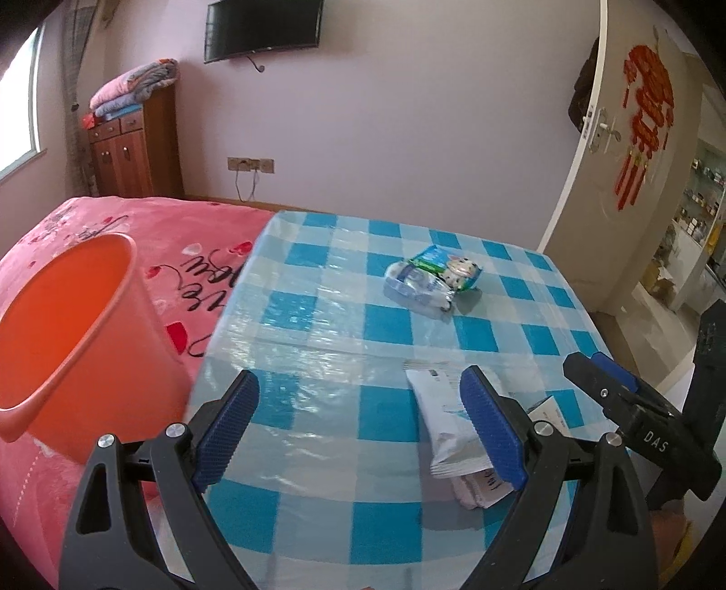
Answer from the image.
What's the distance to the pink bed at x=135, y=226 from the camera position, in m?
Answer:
~0.601 metres.
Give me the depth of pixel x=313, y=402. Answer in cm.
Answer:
~23.6 centimetres.
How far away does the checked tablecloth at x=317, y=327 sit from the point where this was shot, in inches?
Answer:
~11.8 inches.
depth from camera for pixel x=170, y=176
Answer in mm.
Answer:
~1523 millimetres.
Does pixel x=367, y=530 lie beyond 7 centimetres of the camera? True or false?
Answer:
True.
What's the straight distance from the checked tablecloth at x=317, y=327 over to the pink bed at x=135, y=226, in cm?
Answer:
~71.6 centimetres.
